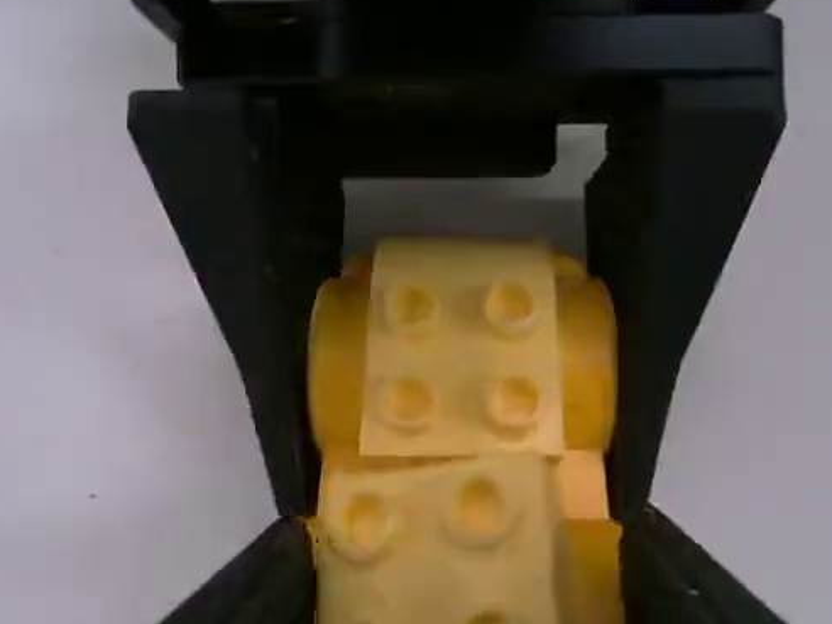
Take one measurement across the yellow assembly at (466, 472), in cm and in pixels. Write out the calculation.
Actual size ≈ 4.2 cm
Opposite edges: (322, 472), (604, 472)
Apparent size = 604 − 322 = 282 px
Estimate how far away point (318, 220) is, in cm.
12.8
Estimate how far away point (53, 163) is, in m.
0.178
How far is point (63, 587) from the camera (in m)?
0.127
